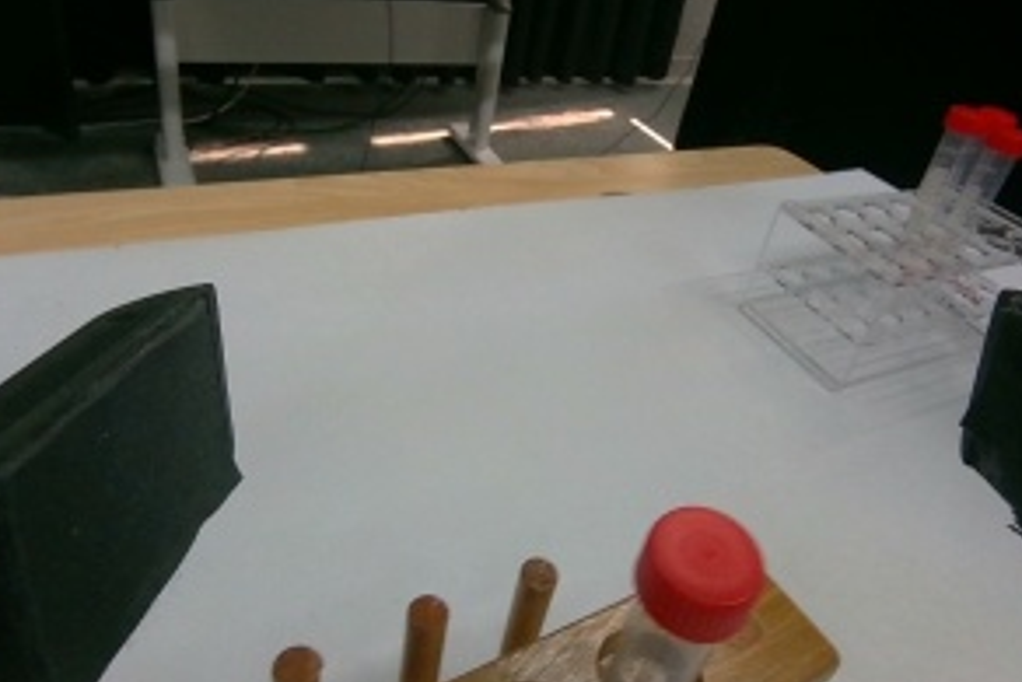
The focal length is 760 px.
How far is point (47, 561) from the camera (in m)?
0.060
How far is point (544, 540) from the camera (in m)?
0.290
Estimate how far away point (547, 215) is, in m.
0.509
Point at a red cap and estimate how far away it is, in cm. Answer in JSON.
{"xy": [698, 575], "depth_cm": 12.7}
